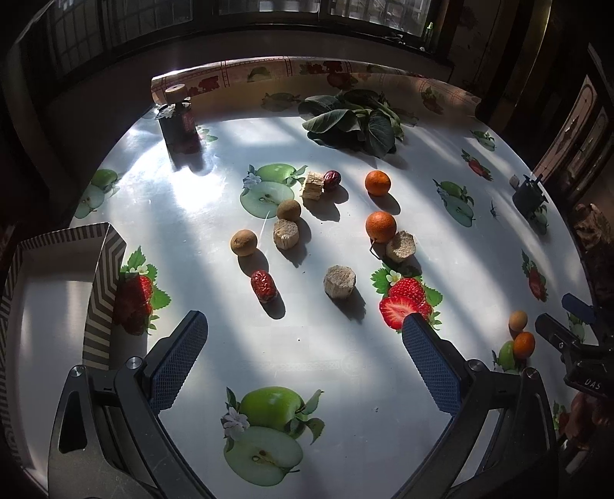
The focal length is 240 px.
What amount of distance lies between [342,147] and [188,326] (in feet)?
1.041

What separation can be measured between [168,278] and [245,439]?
16.0cm

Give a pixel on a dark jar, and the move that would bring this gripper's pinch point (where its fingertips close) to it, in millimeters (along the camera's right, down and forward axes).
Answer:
(178, 121), offset (-189, -231, 151)

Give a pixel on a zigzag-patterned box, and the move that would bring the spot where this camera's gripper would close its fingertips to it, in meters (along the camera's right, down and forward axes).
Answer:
(103, 268), offset (-0.173, -0.019, 0.019)

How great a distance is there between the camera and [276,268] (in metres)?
0.217

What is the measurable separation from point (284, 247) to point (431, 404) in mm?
205

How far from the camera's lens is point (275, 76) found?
36.5 centimetres

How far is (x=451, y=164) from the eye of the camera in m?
0.348

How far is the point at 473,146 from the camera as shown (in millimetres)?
417

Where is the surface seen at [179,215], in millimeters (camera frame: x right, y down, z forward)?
(-140, -40, 239)

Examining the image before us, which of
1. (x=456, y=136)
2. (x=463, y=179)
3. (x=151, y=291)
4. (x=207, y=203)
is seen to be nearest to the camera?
(x=151, y=291)

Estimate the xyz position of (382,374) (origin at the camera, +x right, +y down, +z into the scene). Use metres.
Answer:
(0.066, 0.104, 0.172)

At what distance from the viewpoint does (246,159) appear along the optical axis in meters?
0.295

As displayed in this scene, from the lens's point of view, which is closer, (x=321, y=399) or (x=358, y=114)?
(x=321, y=399)

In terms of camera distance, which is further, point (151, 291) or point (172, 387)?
point (151, 291)

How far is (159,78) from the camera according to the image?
0.310 m

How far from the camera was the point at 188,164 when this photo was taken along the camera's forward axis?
0.285 m

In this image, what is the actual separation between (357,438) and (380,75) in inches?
26.16

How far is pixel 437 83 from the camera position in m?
0.439
